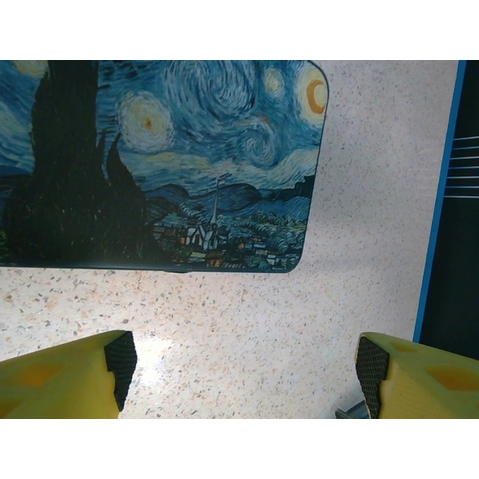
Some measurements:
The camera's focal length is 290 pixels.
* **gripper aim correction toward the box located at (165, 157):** Left: 34 millimeters, up: 48 millimeters.
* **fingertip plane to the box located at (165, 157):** 58 millimeters.
